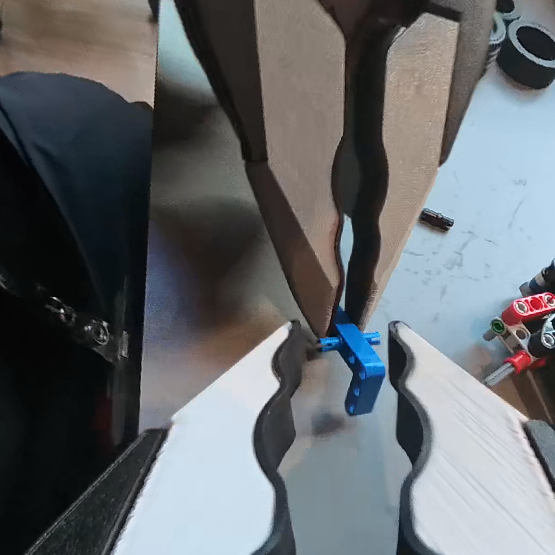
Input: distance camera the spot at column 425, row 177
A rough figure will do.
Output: In this image, the depth of the spot at column 425, row 177 is roughly 16 cm.
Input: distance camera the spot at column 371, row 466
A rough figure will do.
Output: In this image, the depth of the spot at column 371, row 466 is roughly 16 cm.
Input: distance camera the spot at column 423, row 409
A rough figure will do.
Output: In this image, the depth of the spot at column 423, row 409 is roughly 9 cm.
